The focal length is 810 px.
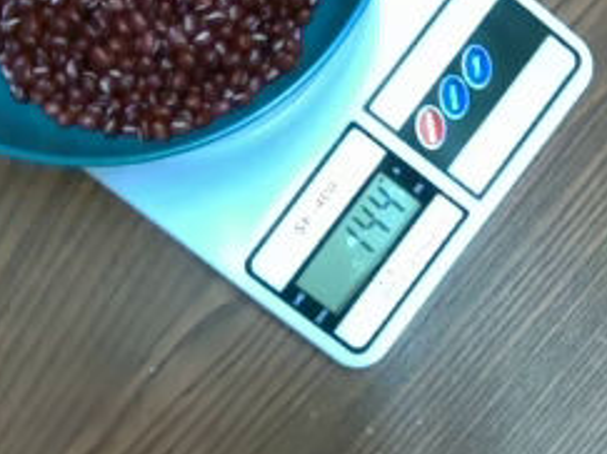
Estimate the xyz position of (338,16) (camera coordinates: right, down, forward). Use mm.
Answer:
(11, -66, 261)

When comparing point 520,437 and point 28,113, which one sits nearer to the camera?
point 28,113

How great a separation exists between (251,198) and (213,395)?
78mm

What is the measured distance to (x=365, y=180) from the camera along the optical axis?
0.986 feet

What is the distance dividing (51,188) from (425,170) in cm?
14.6

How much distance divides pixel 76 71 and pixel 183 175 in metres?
0.05

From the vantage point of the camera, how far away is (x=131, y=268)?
1.046 ft

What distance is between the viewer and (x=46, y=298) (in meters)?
0.32

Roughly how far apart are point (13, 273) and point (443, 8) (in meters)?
0.19

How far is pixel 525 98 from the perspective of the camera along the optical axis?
305mm

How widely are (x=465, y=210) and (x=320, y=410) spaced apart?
94mm

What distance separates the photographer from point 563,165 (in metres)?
0.32

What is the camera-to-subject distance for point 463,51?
303 millimetres

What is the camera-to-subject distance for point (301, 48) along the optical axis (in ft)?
0.90

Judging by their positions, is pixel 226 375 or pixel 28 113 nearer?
pixel 28 113

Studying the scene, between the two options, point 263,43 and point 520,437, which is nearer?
point 263,43

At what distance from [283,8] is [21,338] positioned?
0.16 m

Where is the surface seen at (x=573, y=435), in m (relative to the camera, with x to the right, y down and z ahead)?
(0.105, 0.081, 0.308)

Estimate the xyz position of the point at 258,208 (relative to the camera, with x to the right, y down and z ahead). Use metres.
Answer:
(-0.016, -0.006, 0.299)

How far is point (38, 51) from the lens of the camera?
0.905 feet

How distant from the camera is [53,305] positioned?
0.32 metres
